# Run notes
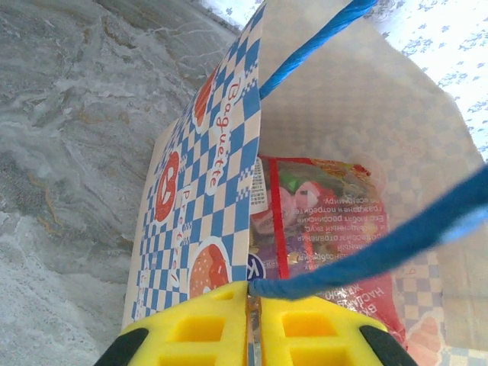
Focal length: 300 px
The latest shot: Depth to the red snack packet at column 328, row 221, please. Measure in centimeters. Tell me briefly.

24.2 cm or so.

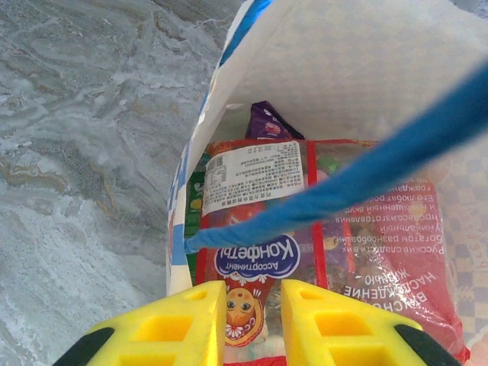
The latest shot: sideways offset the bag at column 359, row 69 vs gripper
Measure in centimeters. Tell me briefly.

9.1 cm right, roughly.

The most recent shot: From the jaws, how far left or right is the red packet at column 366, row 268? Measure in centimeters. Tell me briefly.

Best guess: 8.1 cm right.

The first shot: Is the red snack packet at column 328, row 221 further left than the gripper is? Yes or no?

no

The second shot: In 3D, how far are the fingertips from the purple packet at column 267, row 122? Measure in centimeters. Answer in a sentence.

I'd put it at 26.5 cm.

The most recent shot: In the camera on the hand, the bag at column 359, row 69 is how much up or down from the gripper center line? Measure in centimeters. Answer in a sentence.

Offset is 5.1 cm up.

